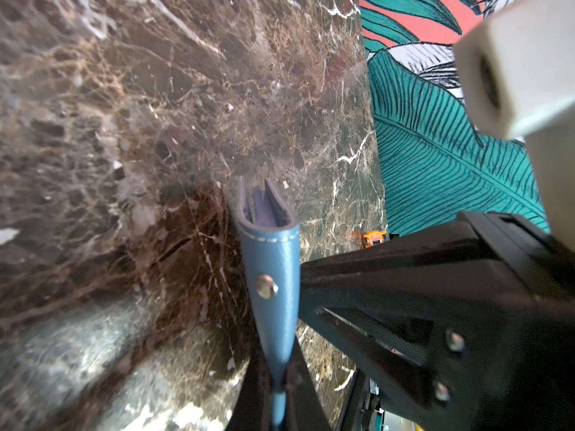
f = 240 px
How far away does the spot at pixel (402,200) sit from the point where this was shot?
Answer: 0.534 meters.
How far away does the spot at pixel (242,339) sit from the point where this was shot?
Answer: 0.141 meters.
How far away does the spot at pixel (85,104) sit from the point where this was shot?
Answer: 0.081 meters.
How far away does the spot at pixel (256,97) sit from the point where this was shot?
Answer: 0.160 meters.
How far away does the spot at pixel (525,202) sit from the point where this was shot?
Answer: 0.439 meters.
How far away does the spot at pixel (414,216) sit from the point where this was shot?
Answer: 0.536 meters.
